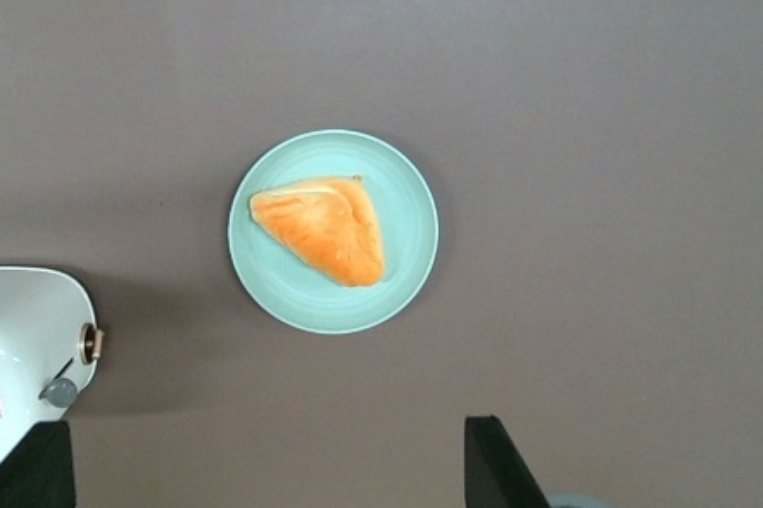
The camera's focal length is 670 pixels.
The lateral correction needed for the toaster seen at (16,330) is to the left.
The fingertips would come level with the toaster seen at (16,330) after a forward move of 36 cm.
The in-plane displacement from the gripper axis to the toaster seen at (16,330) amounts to 23 cm left and 11 cm down.
